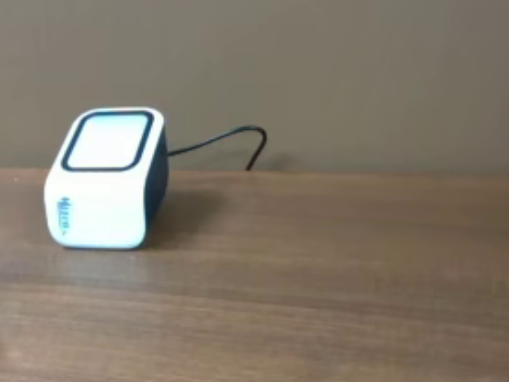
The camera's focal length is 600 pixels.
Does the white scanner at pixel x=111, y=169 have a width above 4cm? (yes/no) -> Yes.
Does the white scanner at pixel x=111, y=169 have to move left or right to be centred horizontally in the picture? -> Right.
